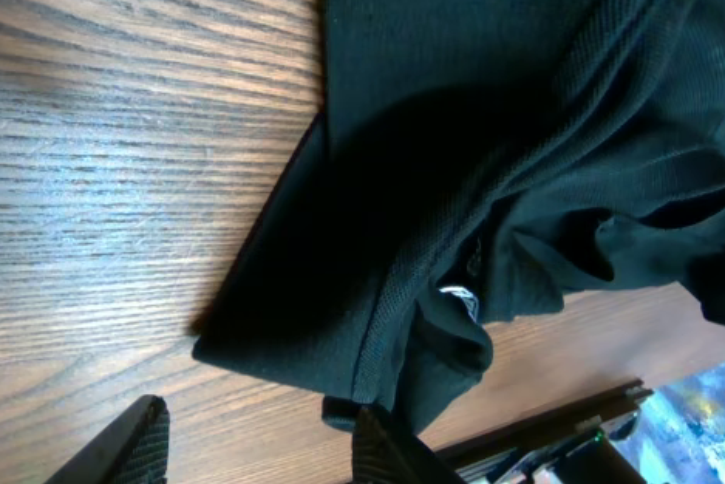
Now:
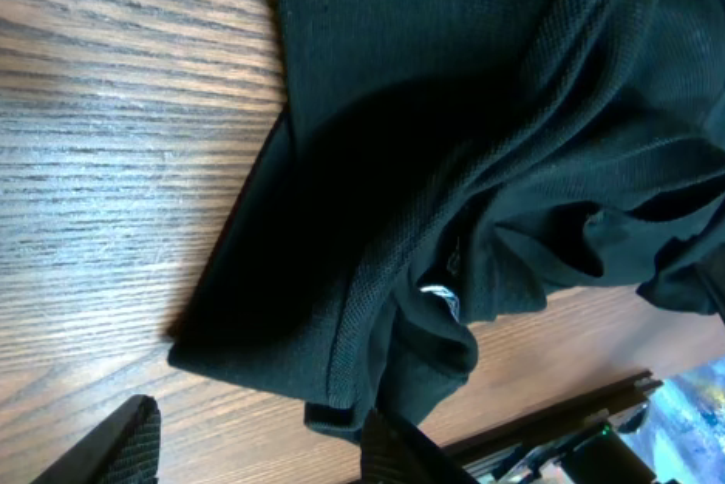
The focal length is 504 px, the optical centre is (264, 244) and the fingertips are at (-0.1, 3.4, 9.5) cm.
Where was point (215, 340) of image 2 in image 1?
[242, 334]
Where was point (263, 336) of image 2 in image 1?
[292, 330]
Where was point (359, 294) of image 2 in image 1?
[392, 292]
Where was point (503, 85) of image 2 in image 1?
[535, 96]
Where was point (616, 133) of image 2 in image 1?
[635, 144]
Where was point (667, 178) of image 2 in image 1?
[680, 187]
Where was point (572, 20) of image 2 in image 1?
[607, 36]
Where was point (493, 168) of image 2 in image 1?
[524, 173]
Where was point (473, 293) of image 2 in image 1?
[494, 293]
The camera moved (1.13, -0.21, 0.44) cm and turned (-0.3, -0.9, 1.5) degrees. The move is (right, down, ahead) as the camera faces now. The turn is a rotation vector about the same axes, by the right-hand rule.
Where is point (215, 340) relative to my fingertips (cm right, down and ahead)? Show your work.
In image 1: (242, 334)
Lens distortion: small
Corrected for the turn = (242, 334) rotated by (0.3, 0.9, -1.5) degrees = (252, 332)
Shift in x = 252 - 215 = 37 px
Pixels from centre = 252 - 264 = -12 px
Depth = (focal length * move right - pixels from centre * move ahead) / shift = (504 * 1.13 - (-12) * 0.44) / 37 = (569.52 - (-5.28)) / 37 = 574.8 / 37 = 15.5 cm
Right of the camera = (x - centre x) * depth / focal length = (215 - 264) * 15.5 / 504 = -1.5 cm
Down from the camera = (y - centre y) * depth / focal length = (340 - 244) * 15.5 / 504 = 3.0 cm
Offset = (right, down, depth) - fingertips = (-1.5, 3.0, 15.5) - (-0.1, 3.4, 9.5) = (-1.4, -0.4, 6.0) cm
Would closing now pinch that exact spot? no
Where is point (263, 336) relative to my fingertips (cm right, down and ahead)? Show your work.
In image 1: (292, 330)
Lens distortion: small
Corrected for the turn = (292, 330) rotated by (0.3, 0.9, -1.5) degrees = (302, 327)
Shift in x = 302 - 263 = 39 px
Pixels from centre = 302 - 264 = 38 px
Depth = (focal length * move right - pixels from centre * move ahead) / shift = (504 * 1.13 - 38 * 0.44) / 39 = (569.52 - 16.72) / 39 = 552.8 / 39 = 14.2 cm
Right of the camera = (x - centre x) * depth / focal length = (263 - 264) * 14.2 / 504 = 0.0 cm
Down from the camera = (y - centre y) * depth / focal length = (336 - 244) * 14.2 / 504 = 2.6 cm
Offset = (right, down, depth) - fingertips = (0.0, 2.6, 14.2) - (-0.1, 3.4, 9.5) = (0.1, -0.8, 4.7) cm
Would closing now pinch that exact spot? no
